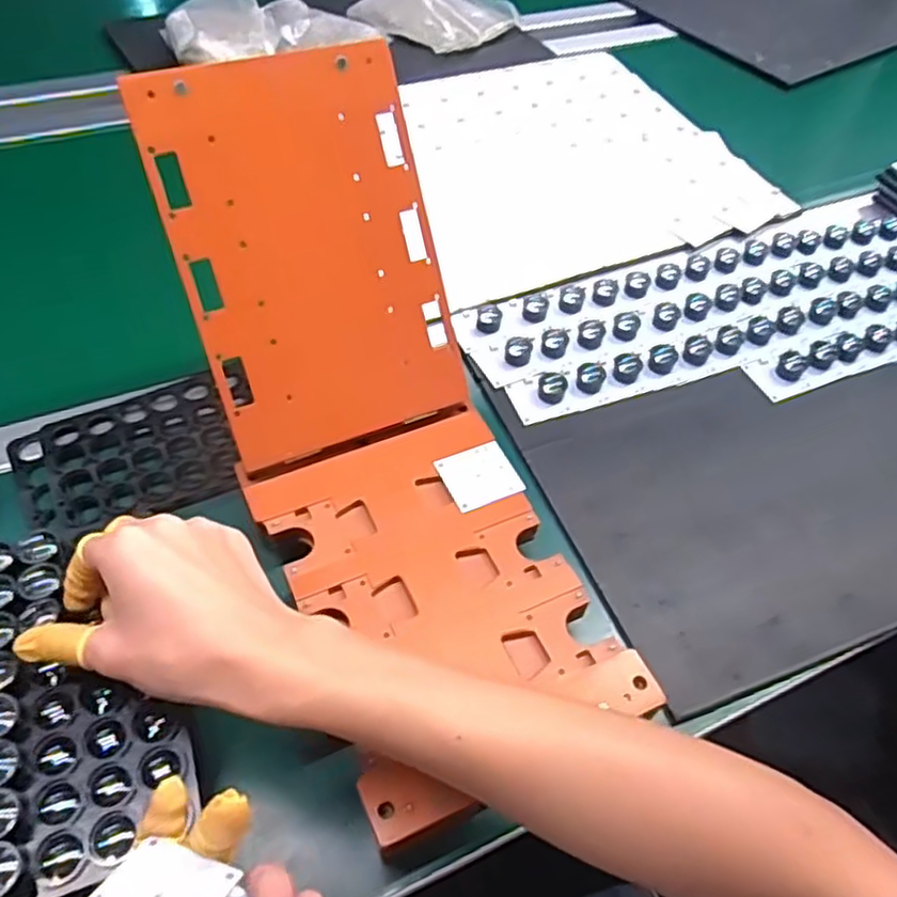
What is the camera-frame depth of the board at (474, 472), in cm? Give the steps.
Edges: (446, 488), (511, 463)
Actual size parallel to the image plane ≈ 4.6 cm
Size in the image = √((511 − 446)² + (488 − 463)²) = 70 px
Focal length ≈ 740 px
Depth = focal length × actual size ÷ size in the image = 740 × 4.6 ÷ 70 = 48.6 cm
